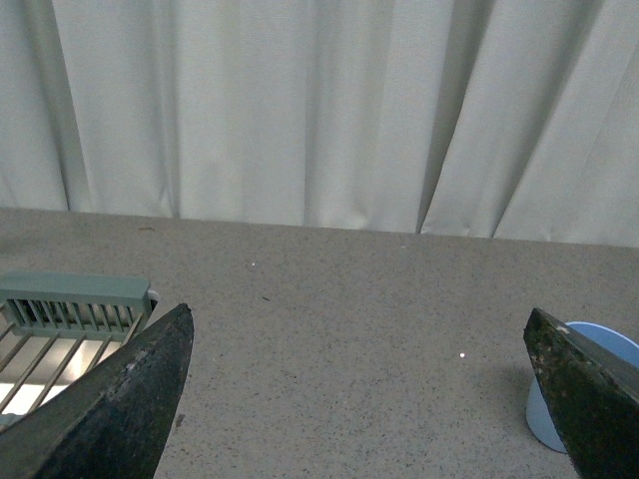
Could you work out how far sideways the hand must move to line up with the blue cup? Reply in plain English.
Maybe 244 millimetres right.

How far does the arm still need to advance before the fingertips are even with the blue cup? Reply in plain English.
Close to 183 millimetres.

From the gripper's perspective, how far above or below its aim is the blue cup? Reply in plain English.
Roughly 176 millimetres down.

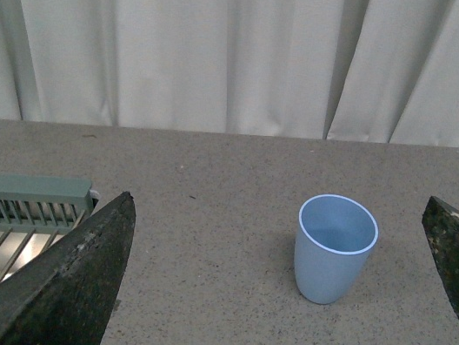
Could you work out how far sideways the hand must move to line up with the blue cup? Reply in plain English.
Maybe 96 millimetres right.

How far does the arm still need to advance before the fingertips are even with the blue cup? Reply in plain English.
Close to 210 millimetres.

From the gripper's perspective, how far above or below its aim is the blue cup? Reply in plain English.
Roughly 219 millimetres down.

